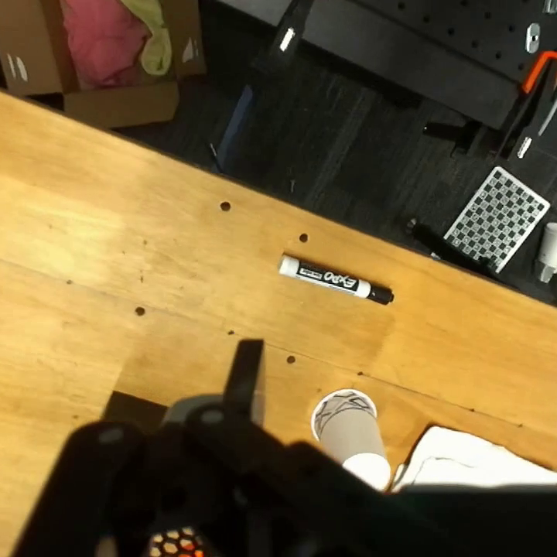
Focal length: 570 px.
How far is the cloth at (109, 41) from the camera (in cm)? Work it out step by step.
Physical size ≈ 14.8 cm
Endpoints: (68, 44), (144, 40)
Apparent size = √((144 - 68)² + (44 - 40)²) = 76 px
Distance = focal length · physical size / apparent size = 570 · 14.8 / 76 = 111.0 cm
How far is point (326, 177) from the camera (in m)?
1.38
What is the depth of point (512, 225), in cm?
147.2
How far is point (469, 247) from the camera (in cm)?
148.1
